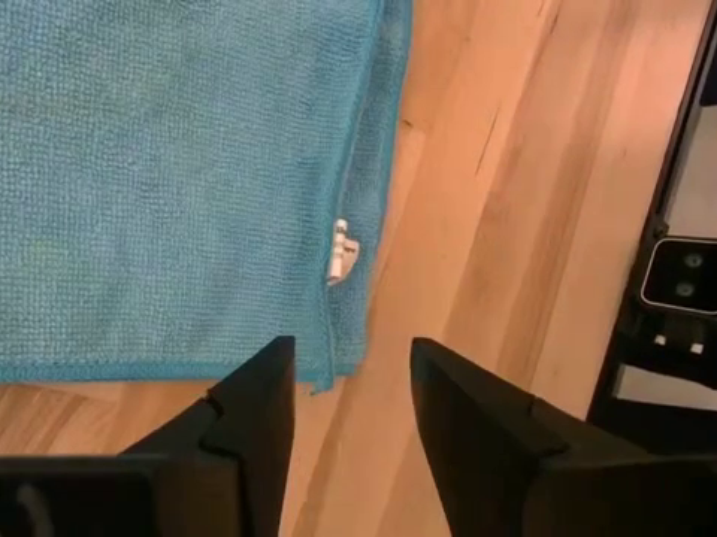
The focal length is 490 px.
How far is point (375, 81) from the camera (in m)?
0.195
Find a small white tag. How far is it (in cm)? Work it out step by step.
Location: (339, 255)
Endpoints: (341, 280), (347, 227)
Span in pixels = sqrt((347 - 341)^2 + (280 - 227)^2) = 53 px
True span ≈ 2.2 cm
Distance from the camera = focal length * true span / span in pixels = 490 * 2.2 / 53 = 20.3 cm
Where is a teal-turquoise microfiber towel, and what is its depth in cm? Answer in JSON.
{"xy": [82, 178], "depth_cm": 14.9}
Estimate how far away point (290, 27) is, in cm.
17.6
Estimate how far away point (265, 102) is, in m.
0.174
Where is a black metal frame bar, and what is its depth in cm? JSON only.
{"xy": [656, 206], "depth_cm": 31.0}
